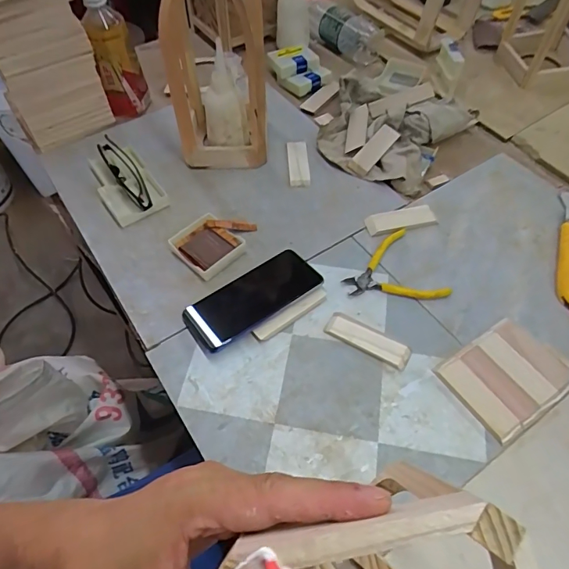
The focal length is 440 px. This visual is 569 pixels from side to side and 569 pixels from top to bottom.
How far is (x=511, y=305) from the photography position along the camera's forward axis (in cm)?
52.6

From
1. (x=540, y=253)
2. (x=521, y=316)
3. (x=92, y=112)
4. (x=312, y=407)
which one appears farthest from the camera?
(x=92, y=112)

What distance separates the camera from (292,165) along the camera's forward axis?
654 mm

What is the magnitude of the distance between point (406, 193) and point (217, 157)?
281mm

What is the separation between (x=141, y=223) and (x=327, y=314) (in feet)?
0.94

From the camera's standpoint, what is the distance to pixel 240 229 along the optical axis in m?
0.60

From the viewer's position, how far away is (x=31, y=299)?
1.35m

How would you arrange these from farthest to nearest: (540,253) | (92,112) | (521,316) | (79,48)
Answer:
(92,112), (79,48), (540,253), (521,316)

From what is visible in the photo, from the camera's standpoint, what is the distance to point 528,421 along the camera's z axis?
1.467 feet

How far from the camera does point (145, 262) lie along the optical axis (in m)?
0.57

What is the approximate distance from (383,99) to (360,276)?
0.34 m

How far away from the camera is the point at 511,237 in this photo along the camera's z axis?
586 millimetres

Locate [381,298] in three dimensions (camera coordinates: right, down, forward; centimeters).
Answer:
(11.8, 1.7, 53.8)

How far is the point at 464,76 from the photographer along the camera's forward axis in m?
0.77

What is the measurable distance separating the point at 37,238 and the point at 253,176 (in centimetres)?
116.5

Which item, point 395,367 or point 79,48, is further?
point 79,48

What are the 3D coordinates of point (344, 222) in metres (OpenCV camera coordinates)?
(0.082, -0.085, 0.609)

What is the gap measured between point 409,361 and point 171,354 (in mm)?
265

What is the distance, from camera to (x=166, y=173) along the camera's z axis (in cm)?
67.5

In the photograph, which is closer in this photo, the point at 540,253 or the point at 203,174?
the point at 540,253

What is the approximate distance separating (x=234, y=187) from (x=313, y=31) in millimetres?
404

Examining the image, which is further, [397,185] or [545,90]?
[545,90]

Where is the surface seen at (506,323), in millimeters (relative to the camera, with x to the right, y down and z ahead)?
(257, 46, 514)
